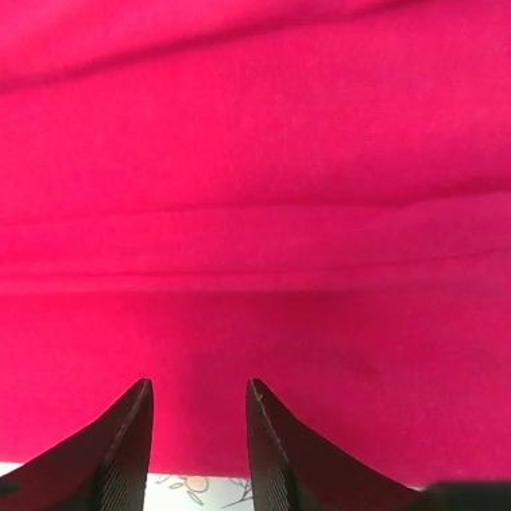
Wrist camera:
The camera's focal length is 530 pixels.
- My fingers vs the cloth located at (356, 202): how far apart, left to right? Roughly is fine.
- 0.04 m to the right or so.
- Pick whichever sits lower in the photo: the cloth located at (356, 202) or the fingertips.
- In the photo, the fingertips appear lower than the cloth located at (356, 202).
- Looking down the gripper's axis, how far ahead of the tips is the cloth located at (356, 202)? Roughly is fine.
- Something like 0.04 m.
